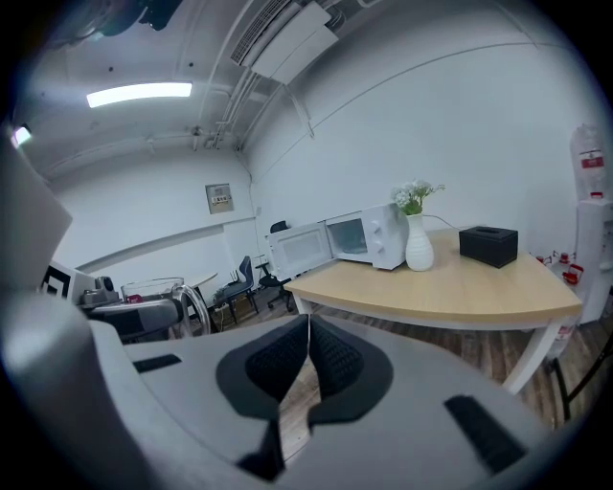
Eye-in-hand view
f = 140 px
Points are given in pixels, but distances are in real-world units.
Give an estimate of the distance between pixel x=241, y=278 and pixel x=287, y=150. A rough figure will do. ~2.4 m
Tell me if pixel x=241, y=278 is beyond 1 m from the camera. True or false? true
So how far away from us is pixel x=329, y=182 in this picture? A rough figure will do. ~1.6 m
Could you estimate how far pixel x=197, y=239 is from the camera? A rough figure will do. ~2.2 m
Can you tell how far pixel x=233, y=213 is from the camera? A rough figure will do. ~2.6 m
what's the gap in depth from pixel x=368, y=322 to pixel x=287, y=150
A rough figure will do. ~0.6 m
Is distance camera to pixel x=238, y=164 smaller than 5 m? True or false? true
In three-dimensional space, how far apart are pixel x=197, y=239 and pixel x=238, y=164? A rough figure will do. ~1.8 m
